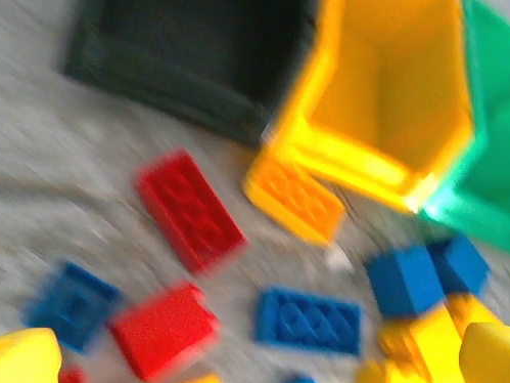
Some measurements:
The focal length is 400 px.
If we keep only the pixel columns to the left of the red brick near (164, 330)'s center, is the blue brick near (309, 318)'s center kept? Answer: no
Counting sideways only, which of the red brick near (164, 330) or the blue brick near (309, 318) sits farther from the right side of the frame? Answer: the red brick
